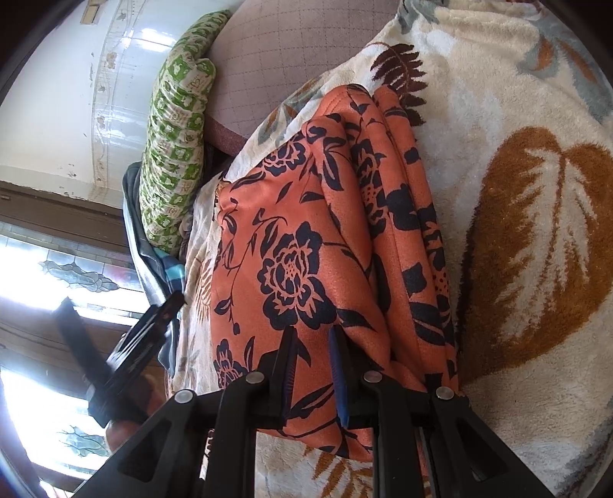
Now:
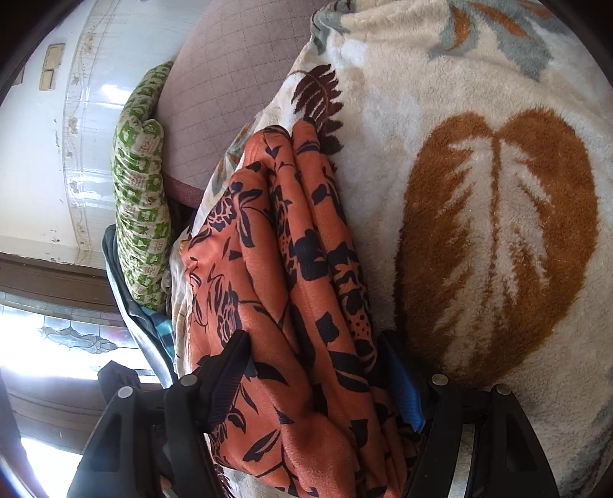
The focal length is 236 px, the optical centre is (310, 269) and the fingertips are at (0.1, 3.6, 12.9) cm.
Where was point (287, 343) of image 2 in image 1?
[371, 291]
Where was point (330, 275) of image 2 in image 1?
[421, 230]
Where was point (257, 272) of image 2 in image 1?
[345, 215]
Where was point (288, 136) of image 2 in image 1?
[371, 98]
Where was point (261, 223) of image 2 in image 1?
[349, 170]
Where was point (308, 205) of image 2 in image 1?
[400, 163]
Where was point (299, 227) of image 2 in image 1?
[394, 180]
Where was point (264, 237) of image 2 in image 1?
[352, 183]
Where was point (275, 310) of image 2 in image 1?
[363, 256]
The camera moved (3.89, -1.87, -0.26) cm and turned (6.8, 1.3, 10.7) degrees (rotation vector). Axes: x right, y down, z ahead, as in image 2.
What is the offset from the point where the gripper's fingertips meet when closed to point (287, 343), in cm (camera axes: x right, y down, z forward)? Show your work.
In image 1: (371, 291)
Lens distortion: small
With the camera's turn undone = (371, 291) rotated by (-6.8, -1.3, -10.7) degrees = (372, 308)
Shift in x = 372 - 287 = 85 px
Pixels from centre = 372 - 310 = 62 px
Depth = (focal length * move right - pixels from centre * move ahead) / shift = (236 * 3.89 - 62 * (-0.26)) / 85 = (918.04 - (-16.12)) / 85 = 934.16 / 85 = 11.0 cm
Right of the camera ≈ -1.1 cm
Down from the camera ≈ 3.6 cm
From the fingertips = (right, down, depth) - fingertips = (-1.1, 3.6, 11.0) - (0.1, 3.6, 12.9) = (-1.2, 0.0, -1.9) cm
Between the fingers? yes
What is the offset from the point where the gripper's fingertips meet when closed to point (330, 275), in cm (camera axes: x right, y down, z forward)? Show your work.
In image 1: (421, 230)
Lens distortion: too large to triangulate
Estimated depth ≈ 11.1 cm
Right of the camera = (x - centre x) * depth / focal length = (330 - 310) * 11.1 / 236 = 0.9 cm
Down from the camera = (y - centre y) * depth / focal length = (275 - 269) * 11.1 / 236 = 0.3 cm
From the fingertips = (right, down, depth) - fingertips = (0.9, 0.3, 11.1) - (0.1, 3.6, 12.9) = (0.8, -3.3, -1.8) cm
Between the fingers? no
